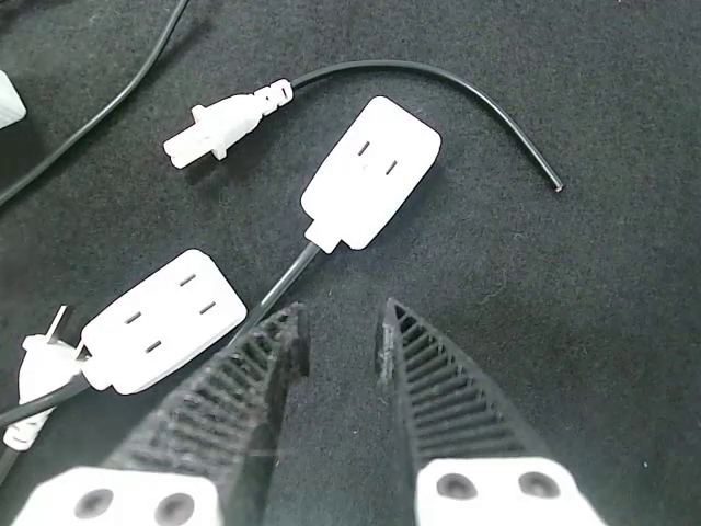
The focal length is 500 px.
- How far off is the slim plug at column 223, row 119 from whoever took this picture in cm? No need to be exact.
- Approx. 18 cm.
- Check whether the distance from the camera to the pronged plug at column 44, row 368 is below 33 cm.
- Yes.
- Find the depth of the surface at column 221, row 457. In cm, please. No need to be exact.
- Approx. 8 cm.
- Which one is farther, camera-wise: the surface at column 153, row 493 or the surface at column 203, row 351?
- The surface at column 203, row 351.
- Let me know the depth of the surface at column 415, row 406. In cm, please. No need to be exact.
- Approx. 10 cm.
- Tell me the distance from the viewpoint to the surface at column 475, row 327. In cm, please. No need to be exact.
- Approx. 18 cm.
